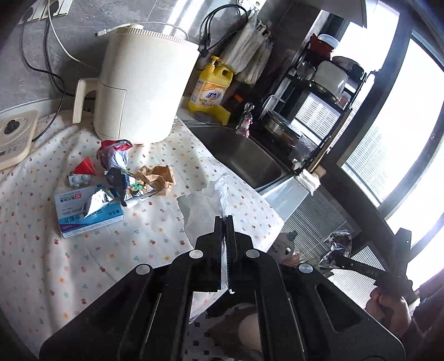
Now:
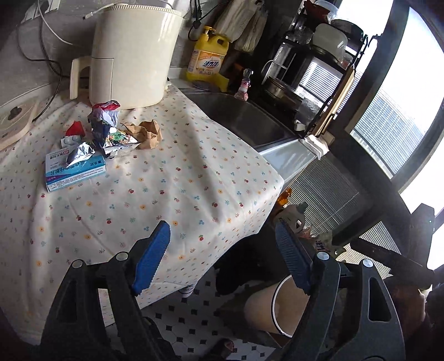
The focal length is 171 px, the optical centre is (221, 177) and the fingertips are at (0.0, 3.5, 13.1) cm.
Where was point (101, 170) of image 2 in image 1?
[118, 219]
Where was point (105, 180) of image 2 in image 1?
[124, 229]
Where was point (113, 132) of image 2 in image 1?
[133, 183]
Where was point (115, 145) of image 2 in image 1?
[135, 196]
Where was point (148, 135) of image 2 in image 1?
[166, 185]
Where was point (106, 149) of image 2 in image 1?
[127, 201]
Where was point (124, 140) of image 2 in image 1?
[142, 190]
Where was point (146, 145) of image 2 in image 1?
[161, 192]
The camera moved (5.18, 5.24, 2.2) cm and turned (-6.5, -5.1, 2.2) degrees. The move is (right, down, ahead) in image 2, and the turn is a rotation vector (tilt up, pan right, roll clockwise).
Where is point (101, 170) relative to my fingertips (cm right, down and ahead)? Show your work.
In image 1: (118, 219)
Lens distortion: too large to triangulate
Estimated depth ≈ 21.2 cm
Right of the camera ≈ -18.3 cm
Down from the camera ≈ -1.1 cm
Offset = (right, down, depth) − fingertips = (-18.3, -1.1, 21.2) − (0.0, 3.5, 13.1) = (-18.3, -4.6, 8.1) cm
Would the fingertips close on that exact spot? no
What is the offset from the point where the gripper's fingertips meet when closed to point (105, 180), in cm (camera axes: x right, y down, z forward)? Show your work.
In image 1: (124, 229)
Lens distortion: too large to triangulate
Estimated depth ≈ 21.3 cm
Right of the camera ≈ -17.4 cm
Down from the camera ≈ 0.4 cm
Offset = (right, down, depth) − fingertips = (-17.4, 0.4, 21.3) − (0.0, 3.5, 13.1) = (-17.4, -3.1, 8.2) cm
Would the fingertips close on that exact spot? no
